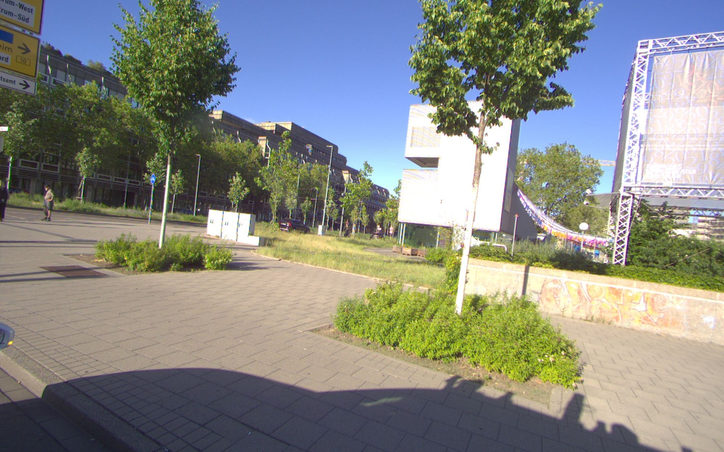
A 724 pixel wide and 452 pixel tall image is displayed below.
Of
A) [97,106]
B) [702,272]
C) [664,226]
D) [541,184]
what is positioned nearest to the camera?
[702,272]

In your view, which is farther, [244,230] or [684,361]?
[244,230]

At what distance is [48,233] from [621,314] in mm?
16939

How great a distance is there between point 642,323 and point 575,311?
1147mm

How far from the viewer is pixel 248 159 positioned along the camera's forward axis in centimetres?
7987

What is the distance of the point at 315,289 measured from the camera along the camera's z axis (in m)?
7.64

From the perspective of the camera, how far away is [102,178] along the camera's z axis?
6245 cm

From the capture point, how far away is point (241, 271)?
8.95m

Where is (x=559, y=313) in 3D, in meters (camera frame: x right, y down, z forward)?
(4.20, 1.60, 7.97)

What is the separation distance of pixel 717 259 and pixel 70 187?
255 ft

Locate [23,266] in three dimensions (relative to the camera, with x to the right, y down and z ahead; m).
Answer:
(-6.32, 0.54, 6.92)

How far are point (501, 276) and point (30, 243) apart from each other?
1210 cm

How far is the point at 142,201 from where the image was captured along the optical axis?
208 ft

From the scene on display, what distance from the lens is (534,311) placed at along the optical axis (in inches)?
198

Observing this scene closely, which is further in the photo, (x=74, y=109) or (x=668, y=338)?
(x=74, y=109)

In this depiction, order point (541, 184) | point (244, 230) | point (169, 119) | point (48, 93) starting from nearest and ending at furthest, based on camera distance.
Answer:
point (169, 119) < point (244, 230) < point (48, 93) < point (541, 184)

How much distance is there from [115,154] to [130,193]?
11581 millimetres

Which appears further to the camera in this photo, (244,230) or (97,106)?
(97,106)

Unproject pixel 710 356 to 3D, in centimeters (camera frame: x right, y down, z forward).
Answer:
(549, 184, 589)

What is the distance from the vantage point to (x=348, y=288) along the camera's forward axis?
27.0 ft

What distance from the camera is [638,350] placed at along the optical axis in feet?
18.8

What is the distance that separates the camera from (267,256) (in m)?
12.4

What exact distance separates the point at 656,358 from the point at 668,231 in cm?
1151
